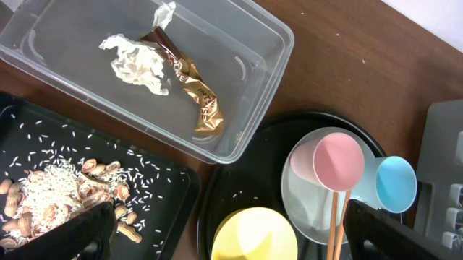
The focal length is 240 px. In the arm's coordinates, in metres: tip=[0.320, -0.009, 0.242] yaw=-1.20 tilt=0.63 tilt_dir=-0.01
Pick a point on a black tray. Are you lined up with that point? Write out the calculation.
Black tray: pixel (168, 215)
Spot straight below the gripper: (184, 174)
Gap right in the image ~ -0.020 m
Gap up in the image ~ -0.058 m
Image right, in the arm's axes = (cos(yaw), sin(yaw)) = (cos(-1.20), sin(-1.20)) = (0.362, -0.932)
Image up, in the arm's axes = (-sin(yaw), cos(yaw)) = (0.932, 0.362)
Move = gap right * image right + gap up * image up = -0.020 * (0.362, -0.932) + (-0.058) * (0.932, 0.362) = (-0.061, -0.002) m
Goal = tip + move = (0.320, -0.009) + (-0.061, -0.002) = (0.259, -0.011) m
Distance to move = sqrt((-0.061)**2 + (-0.002)**2) = 0.061 m
Lined up (within 0.02 m)? 0.061 >= 0.02, so no
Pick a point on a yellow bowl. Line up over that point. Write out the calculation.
Yellow bowl: pixel (255, 234)
Spot straight below the gripper: (184, 174)
Gap right in the image ~ 0.107 m
Gap up in the image ~ -0.090 m
Image right, in the arm's axes = (cos(yaw), sin(yaw)) = (cos(-1.20), sin(-1.20)) = (0.362, -0.932)
Image up, in the arm's axes = (-sin(yaw), cos(yaw)) = (0.932, 0.362)
Move = gap right * image right + gap up * image up = 0.107 * (0.362, -0.932) + (-0.090) * (0.932, 0.362) = (-0.045, -0.132) m
Goal = tip + move = (0.320, -0.009) + (-0.045, -0.132) = (0.275, -0.141) m
Distance to move = sqrt((-0.045)**2 + (-0.132)**2) = 0.139 m
Lined up before the move (within 0.02 m)? 0.139 >= 0.02, so no
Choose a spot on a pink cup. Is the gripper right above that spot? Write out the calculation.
Pink cup: pixel (327, 162)
Spot straight below the gripper: (184, 174)
Gap right in the image ~ 0.186 m
Gap up in the image ~ 0.019 m
Image right, in the arm's axes = (cos(yaw), sin(yaw)) = (cos(-1.20), sin(-1.20)) = (0.362, -0.932)
Image up, in the arm's axes = (-sin(yaw), cos(yaw)) = (0.932, 0.362)
Move = gap right * image right + gap up * image up = 0.186 * (0.362, -0.932) + 0.019 * (0.932, 0.362) = (0.085, -0.166) m
Goal = tip + move = (0.320, -0.009) + (0.085, -0.166) = (0.405, -0.175) m
Distance to move = sqrt(0.085**2 + (-0.166)**2) = 0.186 m
Lined up (within 0.02 m)? 0.186 >= 0.02, so no
